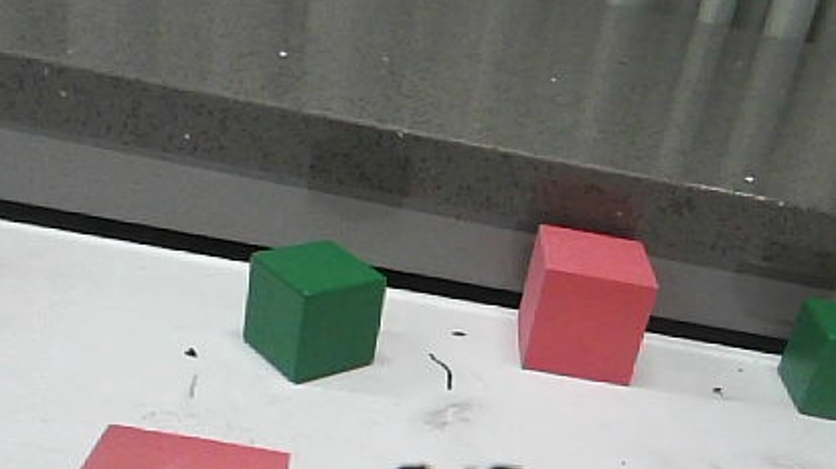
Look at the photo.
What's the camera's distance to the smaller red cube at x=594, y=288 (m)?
0.503 meters
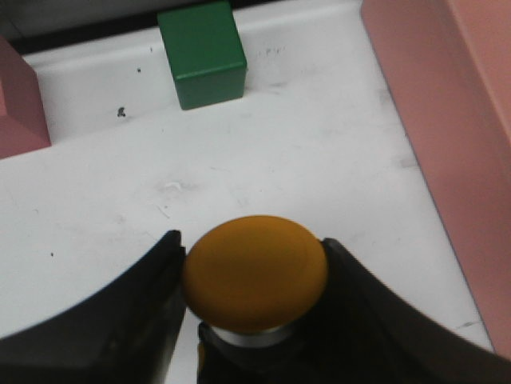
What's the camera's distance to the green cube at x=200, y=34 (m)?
0.256 meters
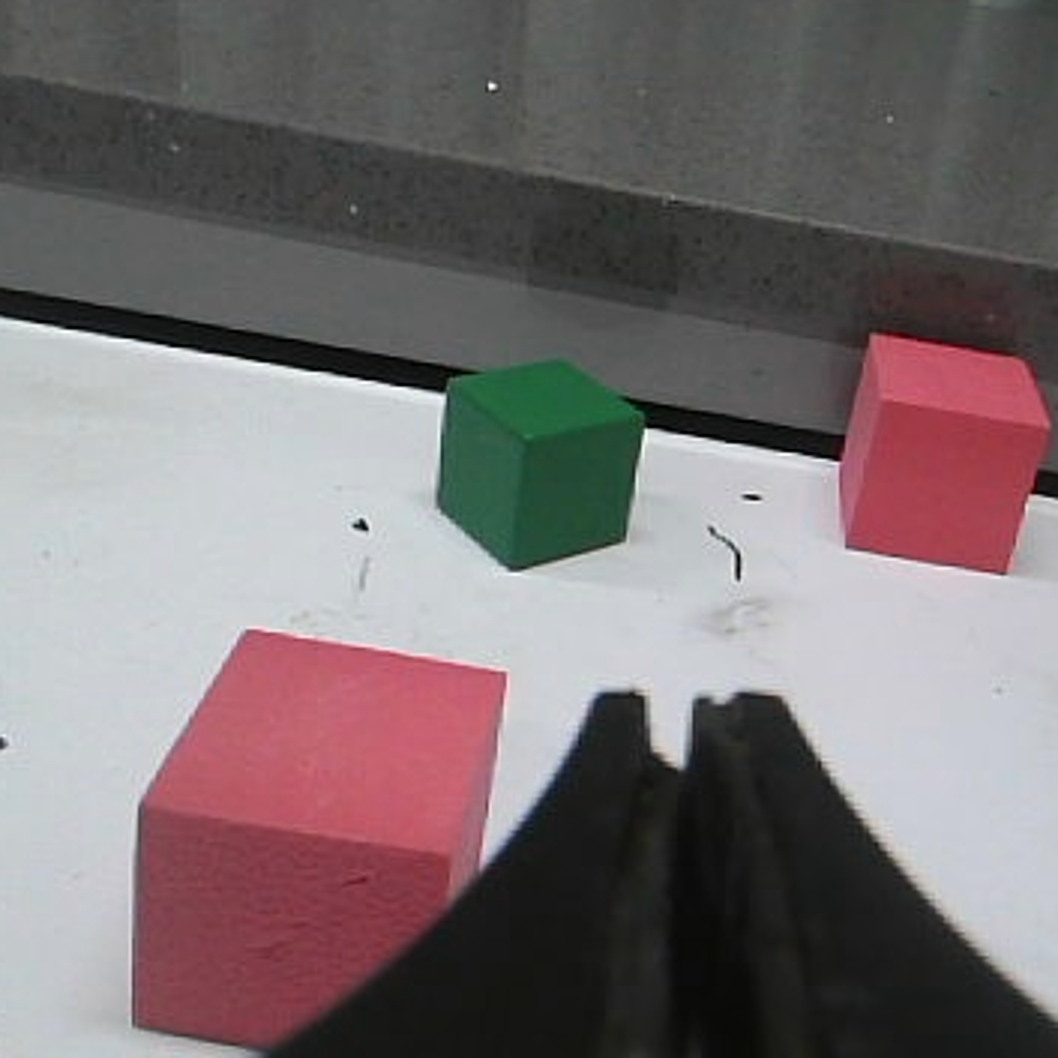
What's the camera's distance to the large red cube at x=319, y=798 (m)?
0.278 meters
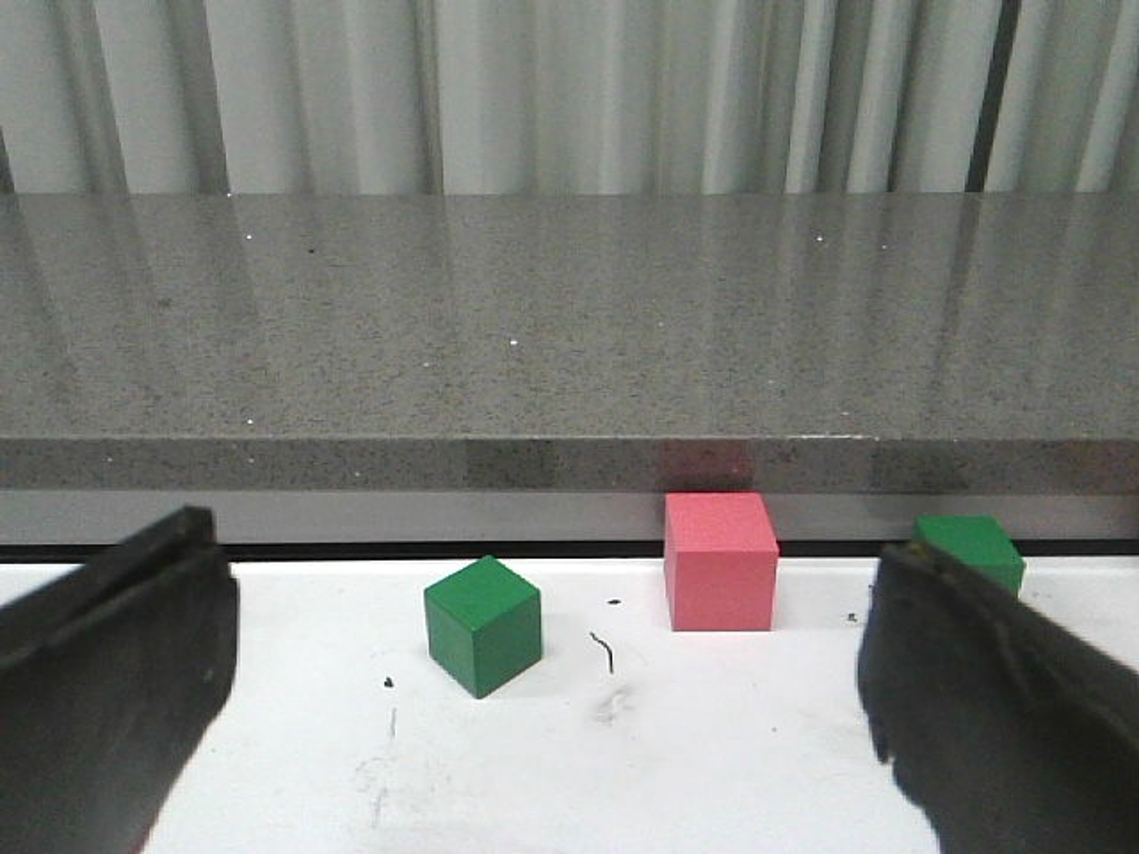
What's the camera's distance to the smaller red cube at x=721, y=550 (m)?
0.499 meters
